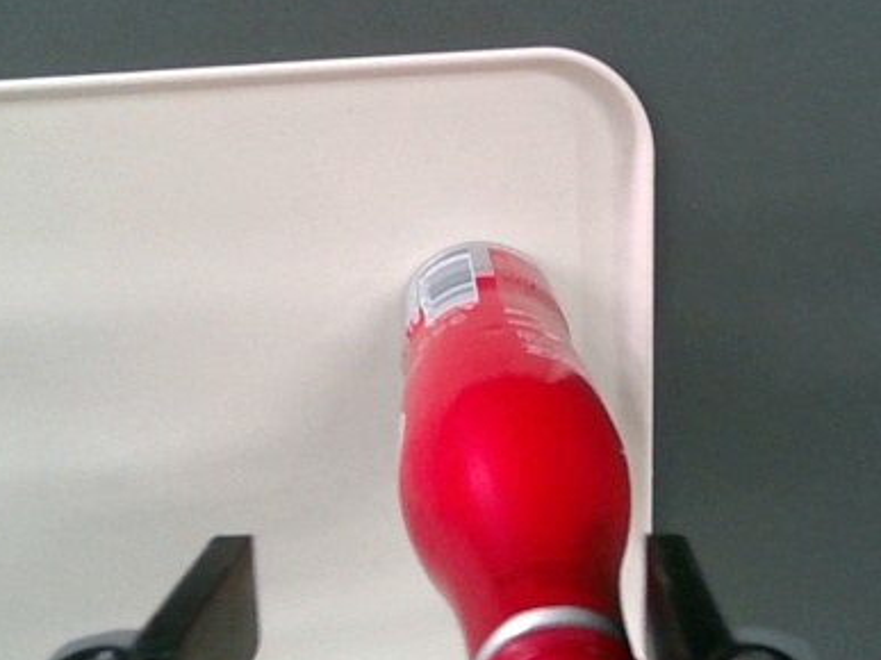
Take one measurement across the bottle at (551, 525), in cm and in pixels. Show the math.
True span: about 4.3 cm
Opposite edges: (410, 539), (630, 518)
Span in pixels = sqrt((630 - 410)^2 + (539 - 518)^2) = 221 px
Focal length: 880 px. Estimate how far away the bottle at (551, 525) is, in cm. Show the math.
Depth = focal length * true span / span in pixels = 880 * 4.3 / 221 = 17.1 cm
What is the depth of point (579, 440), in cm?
17.2
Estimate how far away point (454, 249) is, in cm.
28.6
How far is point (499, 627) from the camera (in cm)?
13.9
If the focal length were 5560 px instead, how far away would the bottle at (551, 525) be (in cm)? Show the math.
Depth = focal length * true span / span in pixels = 5560 * 4.3 / 221 = 108.2 cm
